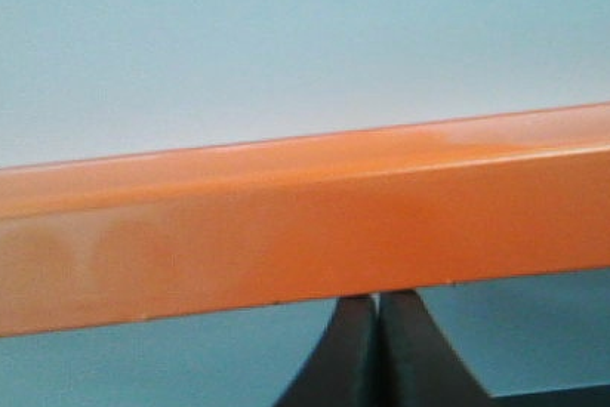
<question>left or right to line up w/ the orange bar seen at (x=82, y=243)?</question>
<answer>That's left.</answer>
